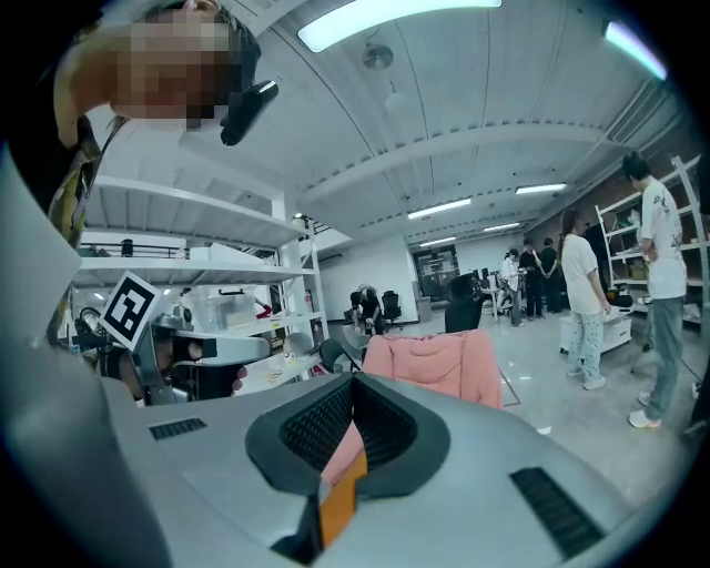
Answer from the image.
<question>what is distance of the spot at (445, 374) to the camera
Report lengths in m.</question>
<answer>0.69</answer>
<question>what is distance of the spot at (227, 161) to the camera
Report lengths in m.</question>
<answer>1.28</answer>
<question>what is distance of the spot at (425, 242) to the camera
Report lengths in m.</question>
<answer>5.02</answer>
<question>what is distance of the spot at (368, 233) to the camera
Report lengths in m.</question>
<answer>4.60</answer>
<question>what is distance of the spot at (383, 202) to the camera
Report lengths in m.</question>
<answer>3.18</answer>
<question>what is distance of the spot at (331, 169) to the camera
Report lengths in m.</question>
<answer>2.04</answer>
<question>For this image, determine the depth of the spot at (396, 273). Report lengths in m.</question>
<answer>4.85</answer>
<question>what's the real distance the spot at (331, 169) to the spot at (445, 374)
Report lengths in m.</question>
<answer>2.60</answer>
